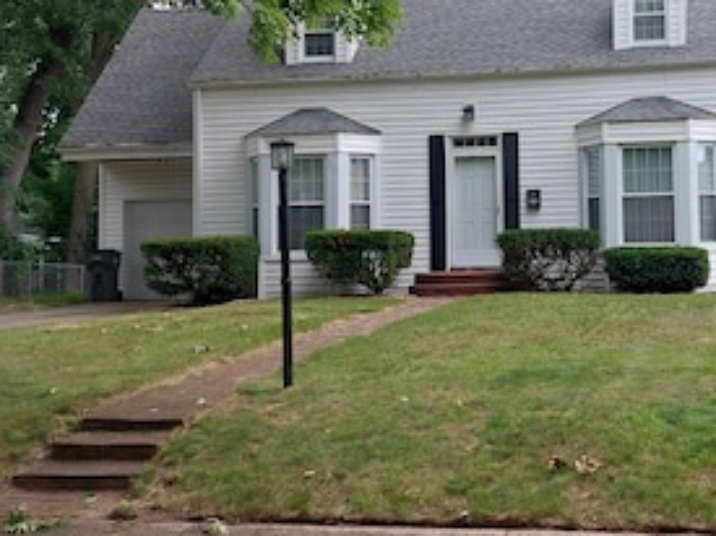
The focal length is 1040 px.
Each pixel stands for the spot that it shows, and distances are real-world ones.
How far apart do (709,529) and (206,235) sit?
14.5 metres

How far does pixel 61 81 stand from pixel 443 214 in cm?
1469

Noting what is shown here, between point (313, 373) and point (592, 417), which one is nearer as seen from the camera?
point (592, 417)

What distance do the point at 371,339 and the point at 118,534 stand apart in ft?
16.6

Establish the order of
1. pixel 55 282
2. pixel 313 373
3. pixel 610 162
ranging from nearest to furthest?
pixel 313 373
pixel 610 162
pixel 55 282

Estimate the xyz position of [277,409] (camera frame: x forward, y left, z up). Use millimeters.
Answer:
(8330, 591, -1087)

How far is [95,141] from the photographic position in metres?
21.2

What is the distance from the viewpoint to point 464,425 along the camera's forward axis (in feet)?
24.6

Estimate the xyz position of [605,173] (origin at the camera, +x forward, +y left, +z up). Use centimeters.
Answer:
(1679, -410, 157)

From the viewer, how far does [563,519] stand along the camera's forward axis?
5.99 meters

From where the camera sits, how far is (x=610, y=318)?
11826mm

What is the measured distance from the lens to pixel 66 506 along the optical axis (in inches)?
282

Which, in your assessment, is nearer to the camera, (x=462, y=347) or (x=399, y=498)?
(x=399, y=498)

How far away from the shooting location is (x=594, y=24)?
18.1 metres

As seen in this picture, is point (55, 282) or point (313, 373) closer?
point (313, 373)

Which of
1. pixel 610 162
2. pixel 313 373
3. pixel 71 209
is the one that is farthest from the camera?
pixel 71 209

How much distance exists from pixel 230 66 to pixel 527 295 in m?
7.89

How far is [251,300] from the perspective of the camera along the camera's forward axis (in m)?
17.5

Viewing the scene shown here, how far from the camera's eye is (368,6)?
390 inches

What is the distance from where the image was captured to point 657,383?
801 cm

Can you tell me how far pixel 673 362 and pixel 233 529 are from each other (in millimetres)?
4175

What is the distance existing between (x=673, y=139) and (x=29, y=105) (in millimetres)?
18776

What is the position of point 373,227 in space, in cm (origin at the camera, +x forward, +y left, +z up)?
(1842, -31, 72)
